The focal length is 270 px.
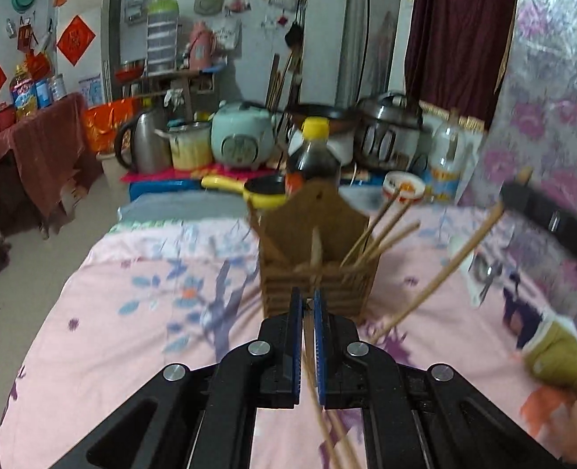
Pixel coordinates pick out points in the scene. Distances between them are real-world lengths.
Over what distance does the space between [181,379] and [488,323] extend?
479 millimetres

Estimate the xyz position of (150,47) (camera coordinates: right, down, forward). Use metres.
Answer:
(-1.025, -1.318, 1.432)

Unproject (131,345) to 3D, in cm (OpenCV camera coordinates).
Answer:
(-22.7, 15.8, 32.1)

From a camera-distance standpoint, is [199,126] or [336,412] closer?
[336,412]

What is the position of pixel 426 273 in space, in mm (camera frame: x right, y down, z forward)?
(260, 76, 465)

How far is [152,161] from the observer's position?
0.856 metres

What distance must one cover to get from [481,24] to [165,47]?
1.906 metres

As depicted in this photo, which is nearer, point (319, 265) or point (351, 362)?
point (351, 362)

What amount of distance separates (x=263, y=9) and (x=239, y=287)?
7.331 feet

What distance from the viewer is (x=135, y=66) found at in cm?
142.3

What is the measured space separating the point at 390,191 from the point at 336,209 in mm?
396

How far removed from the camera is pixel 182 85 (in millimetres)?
1641

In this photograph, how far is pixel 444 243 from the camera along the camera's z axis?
21.51 inches

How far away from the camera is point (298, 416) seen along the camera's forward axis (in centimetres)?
26.1

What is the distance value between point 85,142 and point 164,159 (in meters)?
1.226

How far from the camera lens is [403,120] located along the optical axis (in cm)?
80.1

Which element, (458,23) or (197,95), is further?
(197,95)

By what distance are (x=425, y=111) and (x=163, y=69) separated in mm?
1757

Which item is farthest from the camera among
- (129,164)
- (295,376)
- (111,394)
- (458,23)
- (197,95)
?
(197,95)

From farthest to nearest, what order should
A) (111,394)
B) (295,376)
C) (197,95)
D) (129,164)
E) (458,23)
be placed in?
(197,95)
(129,164)
(458,23)
(111,394)
(295,376)

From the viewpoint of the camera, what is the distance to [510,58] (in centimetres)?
40.1

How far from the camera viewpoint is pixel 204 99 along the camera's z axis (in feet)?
6.084

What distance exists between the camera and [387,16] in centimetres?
160.9
